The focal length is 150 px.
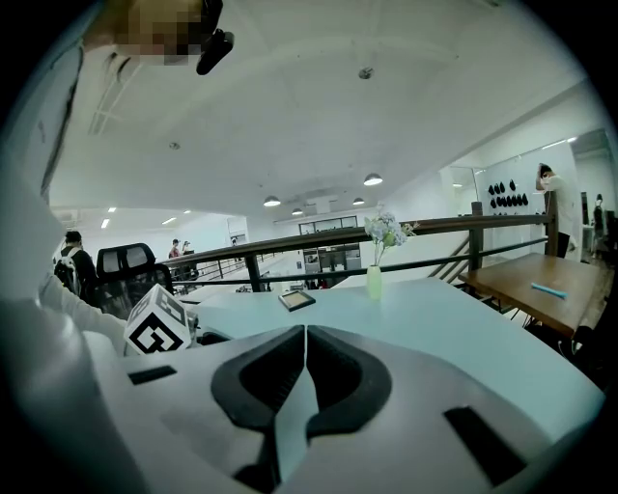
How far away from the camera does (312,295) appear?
0.620m

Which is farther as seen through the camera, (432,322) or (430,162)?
(430,162)

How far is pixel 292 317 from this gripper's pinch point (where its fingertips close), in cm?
39.9

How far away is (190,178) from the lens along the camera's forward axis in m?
2.202

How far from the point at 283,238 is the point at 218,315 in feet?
1.592

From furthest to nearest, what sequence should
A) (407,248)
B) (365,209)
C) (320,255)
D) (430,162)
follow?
(320,255), (365,209), (430,162), (407,248)

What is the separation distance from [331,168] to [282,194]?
1954mm

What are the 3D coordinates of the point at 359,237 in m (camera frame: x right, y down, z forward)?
(0.255, -0.071, 0.697)

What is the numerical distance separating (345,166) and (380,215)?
14.266 ft

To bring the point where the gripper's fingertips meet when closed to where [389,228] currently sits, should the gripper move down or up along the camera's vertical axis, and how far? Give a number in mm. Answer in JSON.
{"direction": "up", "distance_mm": 123}

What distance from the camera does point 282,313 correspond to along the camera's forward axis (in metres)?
0.507

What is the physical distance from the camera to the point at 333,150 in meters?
3.268

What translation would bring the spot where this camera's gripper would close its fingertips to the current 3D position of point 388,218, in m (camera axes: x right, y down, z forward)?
(0.259, -0.159, 0.310)

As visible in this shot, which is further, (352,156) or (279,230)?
(279,230)

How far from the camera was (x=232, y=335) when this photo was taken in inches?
15.25

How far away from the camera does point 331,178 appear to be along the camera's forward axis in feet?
15.043

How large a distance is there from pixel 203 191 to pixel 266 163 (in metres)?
1.673

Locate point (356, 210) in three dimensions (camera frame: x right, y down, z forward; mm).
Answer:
(2093, -1786, 5973)

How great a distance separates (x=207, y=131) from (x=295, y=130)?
1.702m

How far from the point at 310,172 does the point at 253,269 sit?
416.3 centimetres

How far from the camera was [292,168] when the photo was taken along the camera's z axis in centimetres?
376.1

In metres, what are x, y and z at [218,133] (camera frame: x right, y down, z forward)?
(-1.547, -2.053, 1.866)

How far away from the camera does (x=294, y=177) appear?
4213mm

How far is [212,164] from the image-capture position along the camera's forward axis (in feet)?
7.752

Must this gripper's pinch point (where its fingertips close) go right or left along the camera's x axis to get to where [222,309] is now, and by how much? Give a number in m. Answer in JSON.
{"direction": "left", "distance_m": 0.385}

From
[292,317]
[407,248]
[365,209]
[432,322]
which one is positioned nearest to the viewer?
[432,322]
